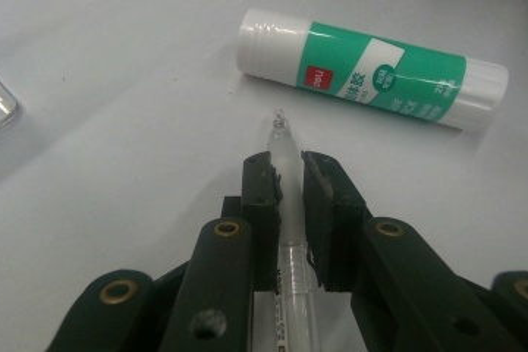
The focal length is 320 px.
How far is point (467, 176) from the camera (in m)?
0.119
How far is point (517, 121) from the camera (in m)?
0.133
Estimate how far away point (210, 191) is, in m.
0.114
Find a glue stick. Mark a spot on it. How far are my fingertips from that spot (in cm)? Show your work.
Where the fingertips would meet: at (283, 181), depth ≈ 11.2 cm
Glue stick: at (439, 87), depth ≈ 11.3 cm
Forward = object depth − fingertip depth = 11.3 − 11.2 = 0.1 cm
Right of the fingertips ≈ 5.6 cm
Down from the fingertips ≈ -3.4 cm
Total distance = √(forward² + right² + down²) = √(0.1² + 5.6² + (-3.4)²) = 6.6 cm
